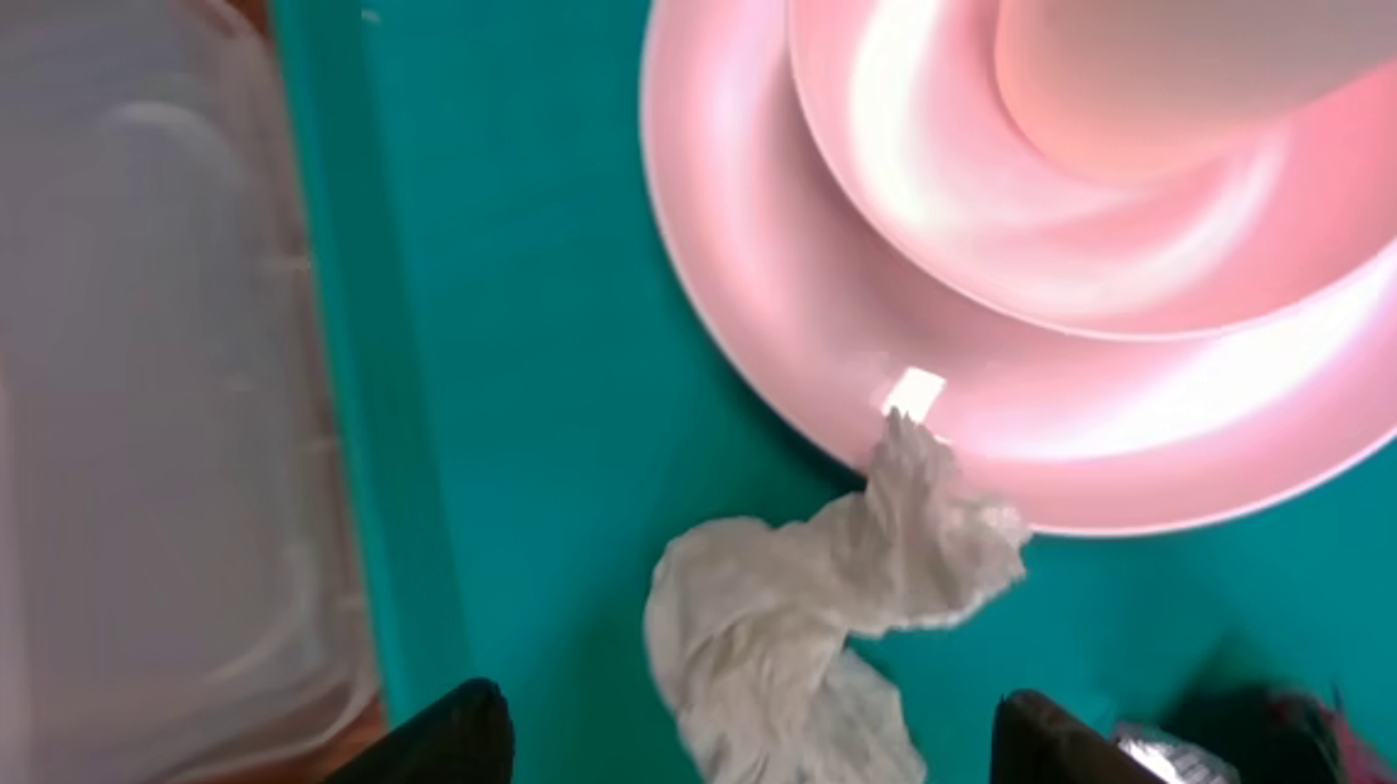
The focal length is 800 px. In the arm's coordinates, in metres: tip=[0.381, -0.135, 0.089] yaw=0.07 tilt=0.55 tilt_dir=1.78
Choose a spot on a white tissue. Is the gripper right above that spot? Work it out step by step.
White tissue: pixel (902, 558)
Where the gripper would land: (774, 639)
Gap right in the picture ≈ 0.024 m
Gap up in the picture ≈ 0.016 m
Picture right, in the arm's axes = (cos(yaw), sin(yaw)) = (cos(0.07), sin(0.07)) = (0.998, 0.070)
Picture up, in the arm's axes = (-sin(yaw), cos(yaw)) = (-0.070, 0.998)
Move = gap right × picture right + gap up × picture up = 0.024 × (0.998, 0.070) + 0.016 × (-0.070, 0.998) = (0.023, 0.018) m
Goal = tip + move = (0.381, -0.135) + (0.023, 0.018) = (0.404, -0.117) m
Distance to move = √(0.023² + 0.018²) = 0.029 m
Lined up (within 0.02 m)? 0.029 ≥ 0.02, so no
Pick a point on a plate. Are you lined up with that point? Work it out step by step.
Plate: pixel (1134, 438)
Where the gripper would land: (774, 639)
Gap right in the picture ≈ 0.076 m
Gap up in the picture ≈ 0.041 m
Picture right, in the arm's axes = (cos(yaw), sin(yaw)) = (cos(0.07), sin(0.07)) = (0.998, 0.070)
Picture up, in the arm's axes = (-sin(yaw), cos(yaw)) = (-0.070, 0.998)
Move = gap right × picture right + gap up × picture up = 0.076 × (0.998, 0.070) + 0.041 × (-0.070, 0.998) = (0.073, 0.046) m
Goal = tip + move = (0.381, -0.135) + (0.073, 0.046) = (0.454, -0.089) m
Distance to move = √(0.073² + 0.046²) = 0.086 m
Lined up (within 0.02 m)? 0.086 ≥ 0.02, so no
